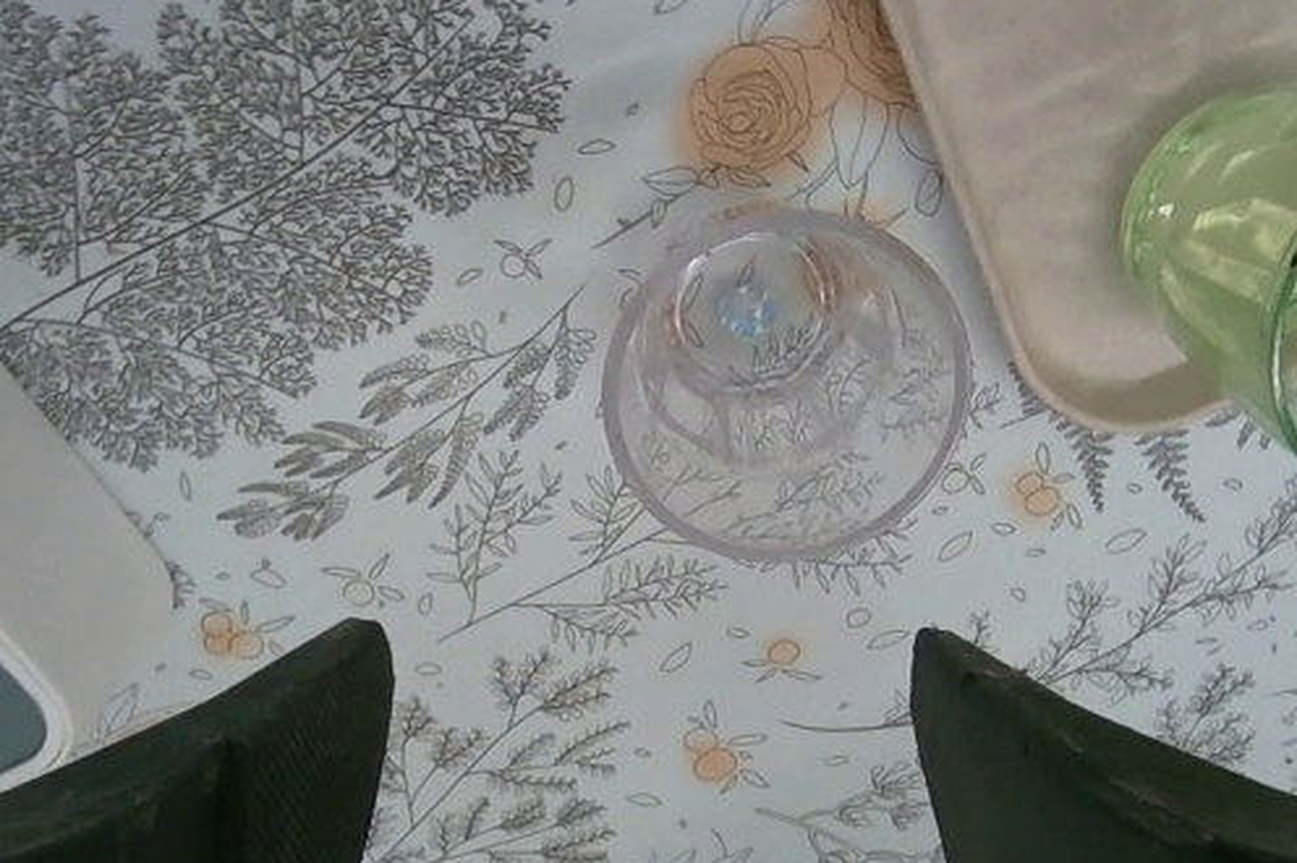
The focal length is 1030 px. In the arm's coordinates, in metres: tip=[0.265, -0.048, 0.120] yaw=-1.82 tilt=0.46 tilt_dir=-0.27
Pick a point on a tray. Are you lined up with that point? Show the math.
Tray: at (1068, 71)
Where the gripper would land: (648, 527)
Gap right in the picture ≈ 0.090 m
Gap up in the picture ≈ 0.076 m
Picture right, in the arm's axes = (cos(yaw), sin(yaw)) = (cos(-1.82), sin(-1.82)) = (-0.247, -0.969)
Picture up, in the arm's axes = (-sin(yaw), cos(yaw)) = (0.969, -0.247)
Move = gap right × picture right + gap up × picture up = 0.090 × (-0.247, -0.969) + 0.076 × (0.969, -0.247) = (0.051, -0.106) m
Target = tip + move = (0.265, -0.048) + (0.051, -0.106) = (0.316, -0.154) m
Distance to move = √(0.051² + (-0.106)²) = 0.118 m
Lined up (within 0.02 m)? 0.118 ≥ 0.02, so no
